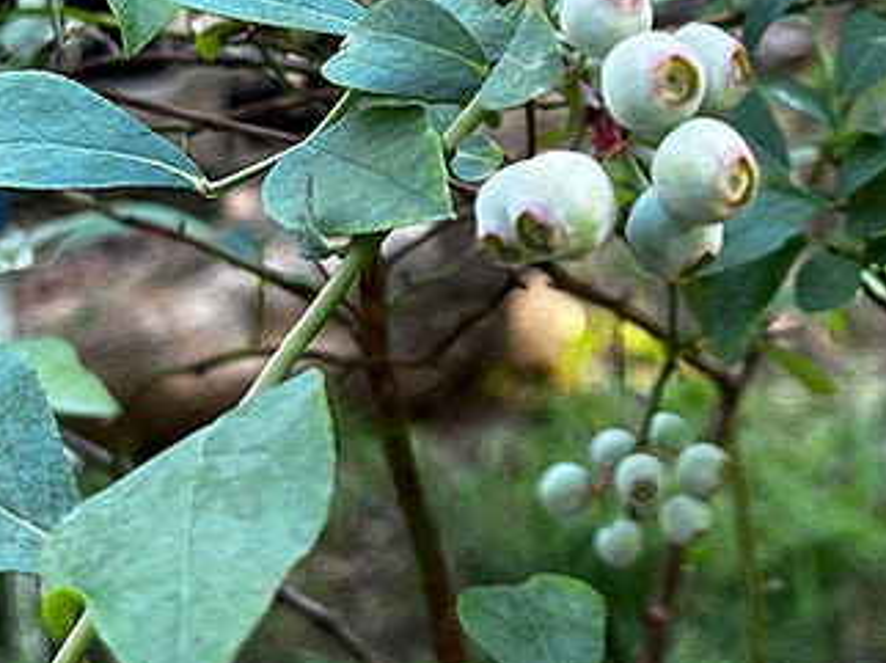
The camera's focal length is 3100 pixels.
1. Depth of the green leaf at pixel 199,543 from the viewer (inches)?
12.0
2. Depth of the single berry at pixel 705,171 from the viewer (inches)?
13.3
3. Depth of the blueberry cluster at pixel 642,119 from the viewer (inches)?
13.4
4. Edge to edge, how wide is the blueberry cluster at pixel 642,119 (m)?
0.029
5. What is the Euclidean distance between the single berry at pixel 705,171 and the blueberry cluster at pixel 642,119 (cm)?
0.9
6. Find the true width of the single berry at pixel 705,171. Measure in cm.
1.2
